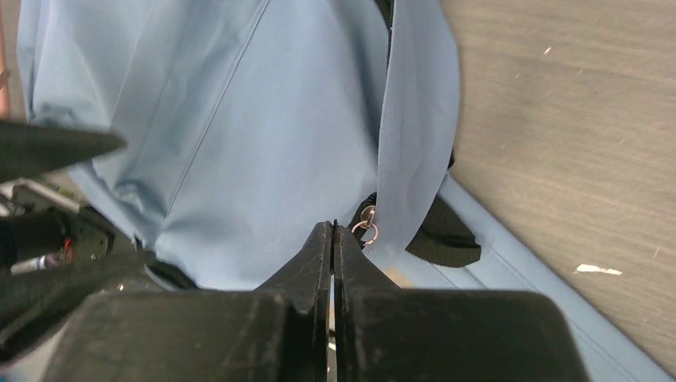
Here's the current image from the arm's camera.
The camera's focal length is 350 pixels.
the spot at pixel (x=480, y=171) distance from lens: 27.4 cm.
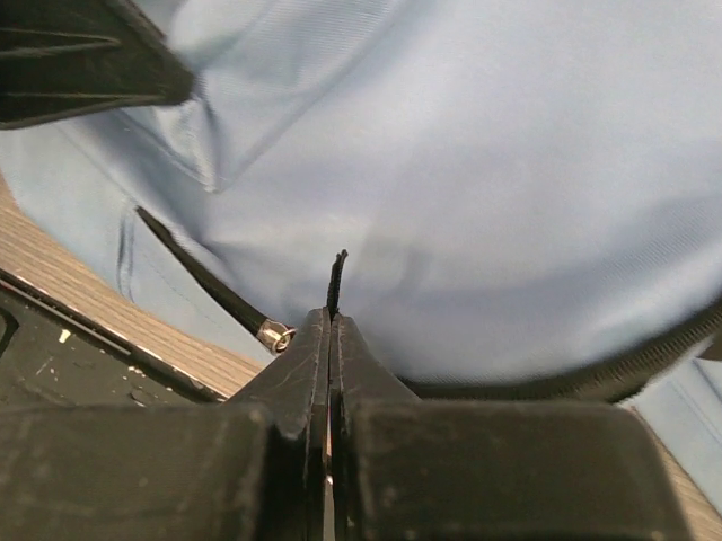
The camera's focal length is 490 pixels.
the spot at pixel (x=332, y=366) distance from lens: 10.2 cm.
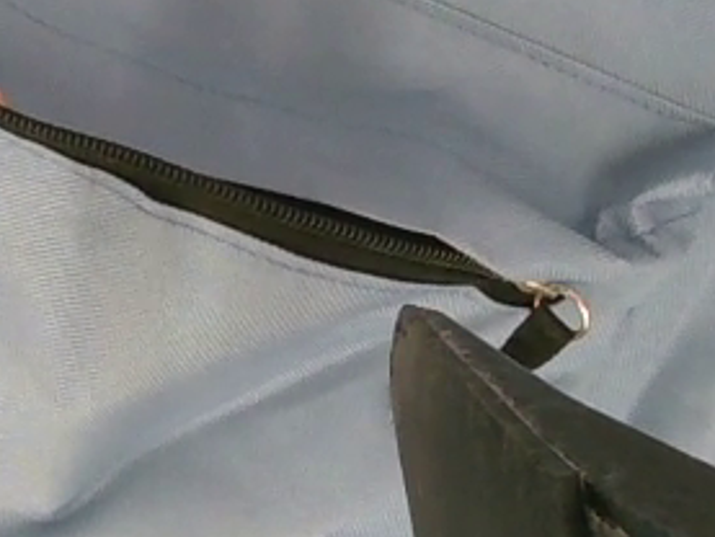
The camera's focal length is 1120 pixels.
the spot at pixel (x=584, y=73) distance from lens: 25.0 cm.
